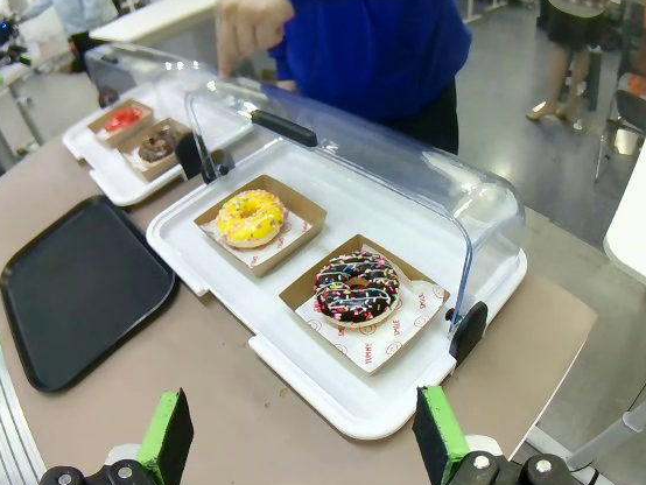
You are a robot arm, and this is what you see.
How far do you reckon the tray at pixel (71, 293) is from the surface at (418, 241)? Answer in centimetres.
50.7 cm

What's the depth of the yellow donut at pixel (251, 217) in this frame? Answer in centimetres.
55.2 cm

From where this photo was taken, how far away is the dark sprinkled donut at pixel (357, 288)? Answer in centimetres.
45.0 cm

